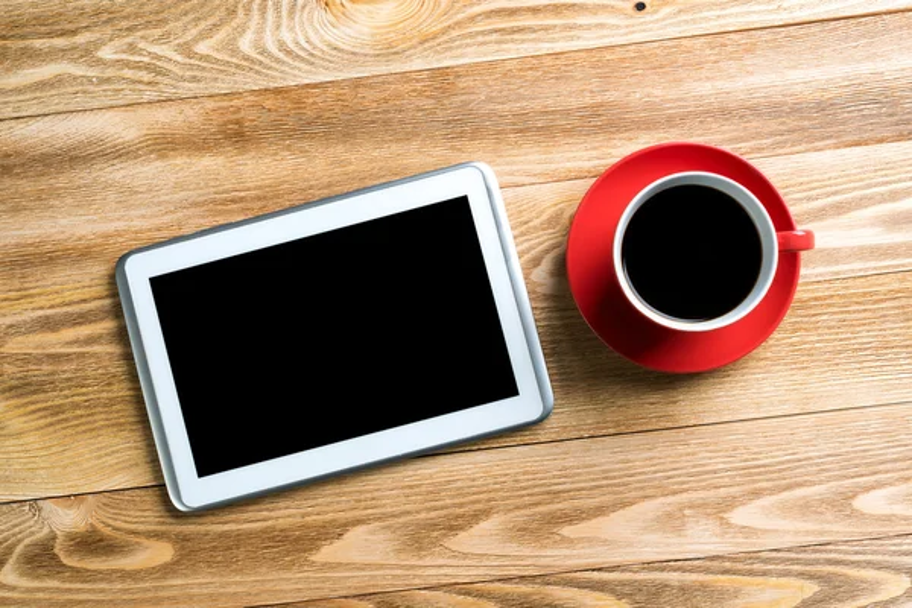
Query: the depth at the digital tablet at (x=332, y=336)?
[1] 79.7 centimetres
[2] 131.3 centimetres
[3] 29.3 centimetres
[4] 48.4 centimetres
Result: [1] 79.7 centimetres
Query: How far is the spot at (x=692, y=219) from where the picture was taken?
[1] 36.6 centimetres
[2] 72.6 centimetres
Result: [2] 72.6 centimetres
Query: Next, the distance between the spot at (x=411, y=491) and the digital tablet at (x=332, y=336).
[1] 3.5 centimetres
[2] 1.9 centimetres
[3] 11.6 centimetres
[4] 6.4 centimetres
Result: [3] 11.6 centimetres
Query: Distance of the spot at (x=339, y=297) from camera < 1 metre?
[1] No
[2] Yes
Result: [2] Yes
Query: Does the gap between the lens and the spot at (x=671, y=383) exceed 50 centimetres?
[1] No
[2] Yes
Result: [2] Yes
